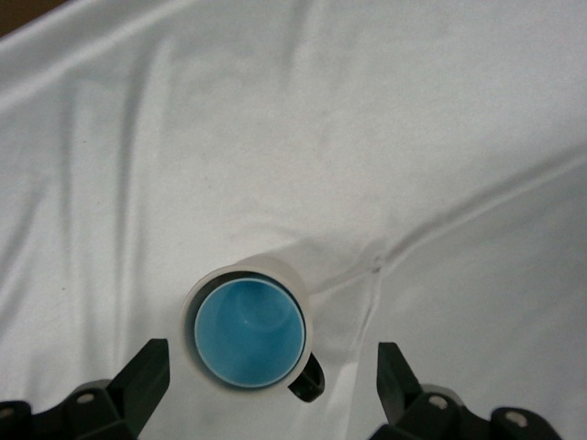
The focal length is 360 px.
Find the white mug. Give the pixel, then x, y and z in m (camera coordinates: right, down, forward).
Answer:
(195,313), at (-0.070, 0.062, 0.246)

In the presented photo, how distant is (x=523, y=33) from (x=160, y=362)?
37.8 cm

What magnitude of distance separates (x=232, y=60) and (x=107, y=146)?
0.14 metres

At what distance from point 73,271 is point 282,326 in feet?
0.68

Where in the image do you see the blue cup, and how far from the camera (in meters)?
[249,331], 0.313 meters

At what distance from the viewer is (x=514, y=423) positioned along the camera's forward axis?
0.312 ft

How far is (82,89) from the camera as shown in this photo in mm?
333

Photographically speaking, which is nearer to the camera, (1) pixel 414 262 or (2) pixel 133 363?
(2) pixel 133 363

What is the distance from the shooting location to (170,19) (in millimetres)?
326

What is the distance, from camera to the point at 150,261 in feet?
1.10

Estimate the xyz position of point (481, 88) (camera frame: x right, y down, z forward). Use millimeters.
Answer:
(165, -121, 313)

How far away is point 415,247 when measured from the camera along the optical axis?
12.63 inches

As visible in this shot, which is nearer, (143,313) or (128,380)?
(128,380)

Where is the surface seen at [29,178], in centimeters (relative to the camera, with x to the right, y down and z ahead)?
(-25.6, -4.4, 33.9)

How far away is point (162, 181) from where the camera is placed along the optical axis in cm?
33.2

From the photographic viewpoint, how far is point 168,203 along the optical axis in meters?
0.33

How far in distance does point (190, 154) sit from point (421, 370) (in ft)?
0.96

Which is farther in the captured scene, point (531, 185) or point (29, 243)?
point (29, 243)

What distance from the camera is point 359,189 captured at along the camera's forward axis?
322 millimetres

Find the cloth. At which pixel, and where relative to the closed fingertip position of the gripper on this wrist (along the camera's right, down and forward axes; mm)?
(368, 138), offset (75, -139, 156)
